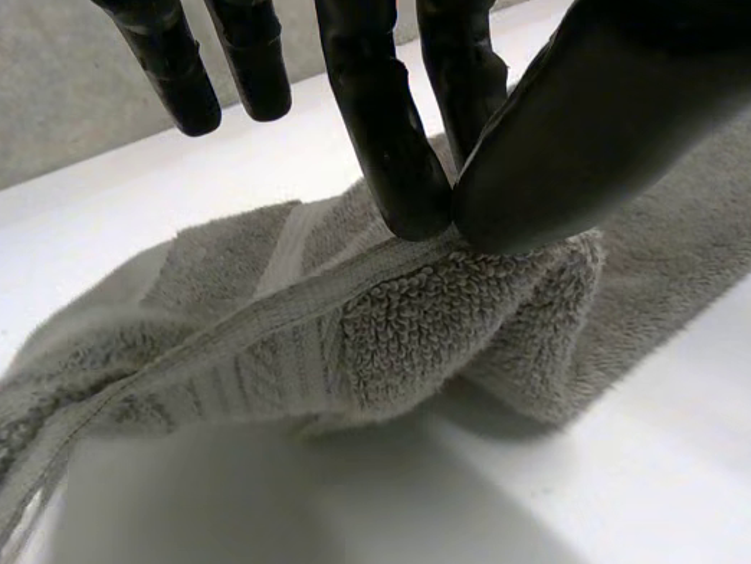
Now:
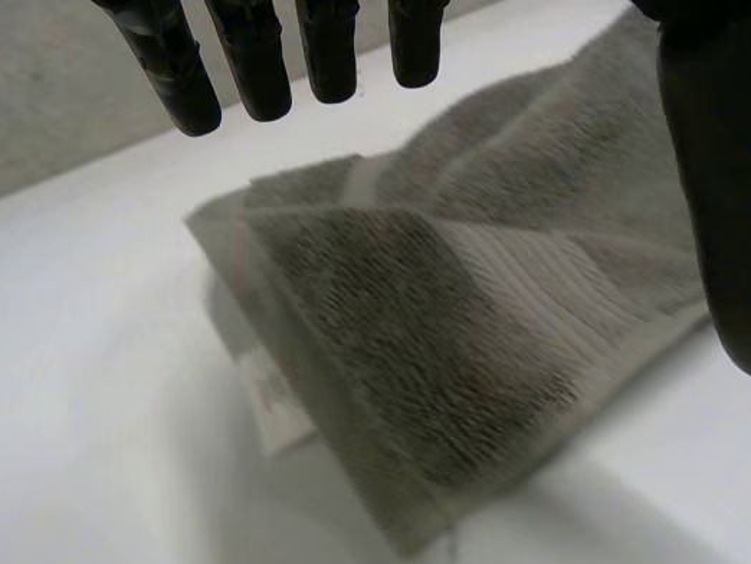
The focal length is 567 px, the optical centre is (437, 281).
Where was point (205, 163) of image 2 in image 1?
[141, 192]
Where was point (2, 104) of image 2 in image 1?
out of view
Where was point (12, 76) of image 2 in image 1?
out of view
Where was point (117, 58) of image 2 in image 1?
[47, 74]
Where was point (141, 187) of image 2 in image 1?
[70, 217]
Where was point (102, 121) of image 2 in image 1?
[30, 141]
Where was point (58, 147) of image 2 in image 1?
out of view
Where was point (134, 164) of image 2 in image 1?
[64, 189]
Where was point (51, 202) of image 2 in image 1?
out of view
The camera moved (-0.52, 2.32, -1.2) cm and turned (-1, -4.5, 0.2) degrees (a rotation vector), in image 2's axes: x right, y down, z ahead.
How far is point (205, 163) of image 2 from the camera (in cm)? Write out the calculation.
Match in image 1: (141, 192)
Lens distortion: small
Without the rotation = (141, 192) rotated by (1, 4.5, -0.2) degrees = (195, 186)
Parallax in y = 186 - 163 = 23 px
Pixels from centre = 186 - 281 = -95 px
Depth = (focal length * move down - pixels from centre * move ahead) / parallax = (567 * 2.32 - (-95) * (-1.2)) / 23 = (1315.44 - 114) / 23 = 1201.44 / 23 = 52.2 cm
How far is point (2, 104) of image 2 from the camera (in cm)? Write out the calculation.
Match in image 1: out of view, so can't triangulate
Estimated depth ≈ 59.0 cm
